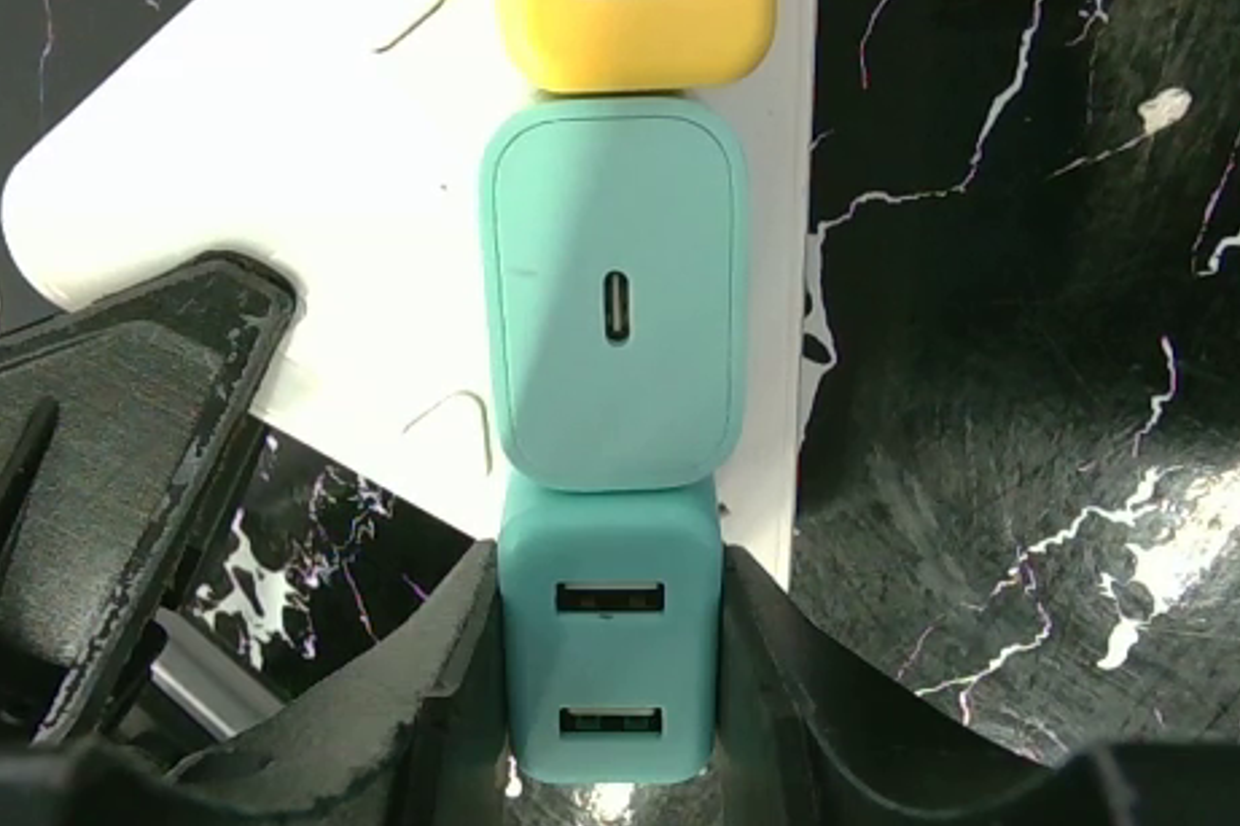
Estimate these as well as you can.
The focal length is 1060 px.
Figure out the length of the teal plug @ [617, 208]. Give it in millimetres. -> ~43 mm
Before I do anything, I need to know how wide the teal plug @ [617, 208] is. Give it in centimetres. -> ~2.7 cm
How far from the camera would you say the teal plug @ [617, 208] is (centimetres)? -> ~10.5 cm
